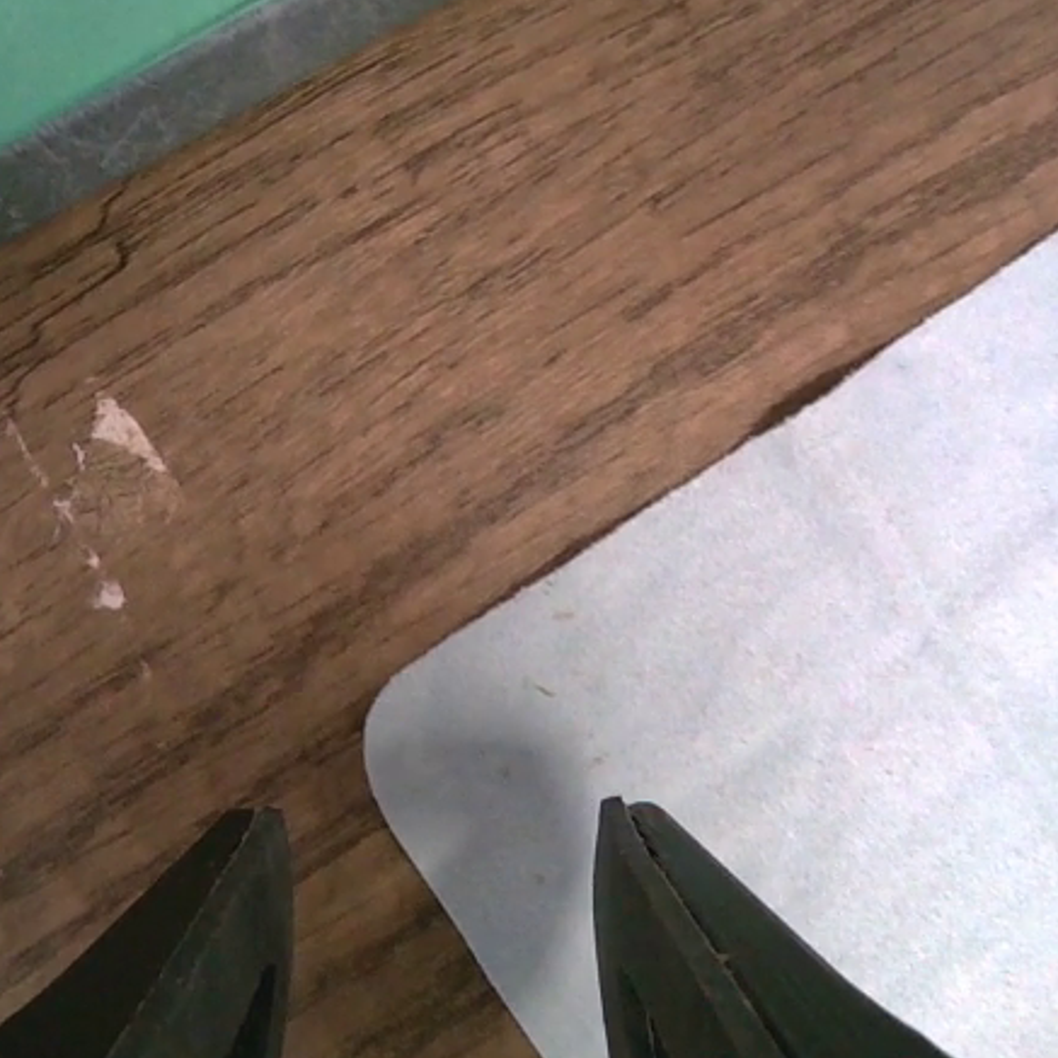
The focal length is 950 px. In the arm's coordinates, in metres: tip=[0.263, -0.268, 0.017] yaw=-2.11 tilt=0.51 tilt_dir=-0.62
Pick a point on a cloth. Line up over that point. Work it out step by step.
Cloth: at (894, 654)
Spot straight below the gripper: (440, 838)
Error right in the image ≈ 0.051 m
Error up in the image ≈ 0.019 m
Image right, in the arm's axes = (cos(yaw), sin(yaw)) = (cos(-2.11), sin(-2.11)) = (-0.513, -0.858)
Image up, in the arm's axes = (-sin(yaw), cos(yaw)) = (0.858, -0.513)
Move = error right × image right + error up × image up = 0.051 × (-0.513, -0.858) + 0.019 × (0.858, -0.513) = (-0.010, -0.054) m
Target = tip + move = (0.263, -0.268) + (-0.010, -0.054) = (0.253, -0.322) m
Distance to move = √((-0.010)² + (-0.054)²) = 0.055 m
Lined up to begin with (within 0.02 m)? 0.055 ≥ 0.02, so no
